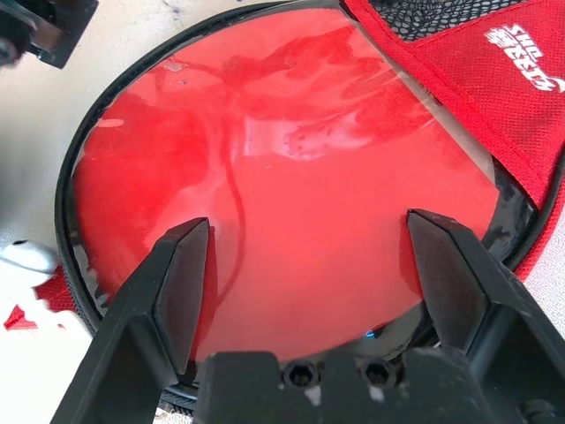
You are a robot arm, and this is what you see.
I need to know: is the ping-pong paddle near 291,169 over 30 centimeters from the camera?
Nope

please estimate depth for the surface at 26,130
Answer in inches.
6.4 inches

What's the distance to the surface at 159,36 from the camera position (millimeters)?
187 millimeters

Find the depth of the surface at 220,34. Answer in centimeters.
17.0 centimeters

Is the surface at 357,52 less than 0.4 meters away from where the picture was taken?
Yep

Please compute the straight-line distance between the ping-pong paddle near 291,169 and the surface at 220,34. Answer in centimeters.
8.5 centimeters

